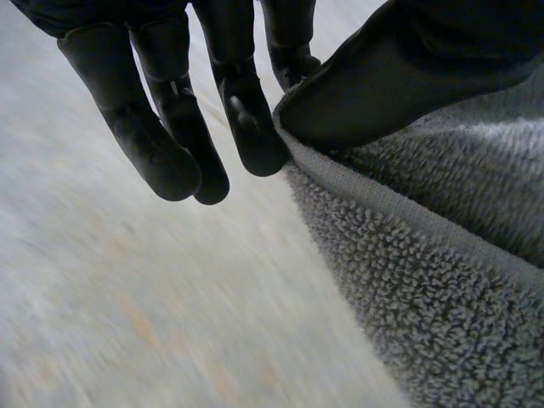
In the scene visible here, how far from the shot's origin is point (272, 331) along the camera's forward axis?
1.621 ft

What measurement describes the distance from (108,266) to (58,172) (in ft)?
0.841

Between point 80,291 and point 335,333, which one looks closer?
point 335,333

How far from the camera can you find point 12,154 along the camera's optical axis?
71.4 cm

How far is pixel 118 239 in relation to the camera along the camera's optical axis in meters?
0.597

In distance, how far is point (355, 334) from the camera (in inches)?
18.96

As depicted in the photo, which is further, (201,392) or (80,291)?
(80,291)

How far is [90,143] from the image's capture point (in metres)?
0.706

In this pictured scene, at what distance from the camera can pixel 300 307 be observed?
505 millimetres

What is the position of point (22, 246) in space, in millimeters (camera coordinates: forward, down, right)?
(612, 73, -464)

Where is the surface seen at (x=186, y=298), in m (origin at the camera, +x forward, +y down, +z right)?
(0.536, 0.148, -0.139)

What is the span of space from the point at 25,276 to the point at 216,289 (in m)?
0.351

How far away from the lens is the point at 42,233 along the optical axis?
2.034ft

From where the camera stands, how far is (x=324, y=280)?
20.39 inches

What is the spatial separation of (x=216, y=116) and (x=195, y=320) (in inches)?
16.14

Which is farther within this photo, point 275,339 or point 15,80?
point 15,80

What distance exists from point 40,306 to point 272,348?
0.402m

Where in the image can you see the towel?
(442,281)
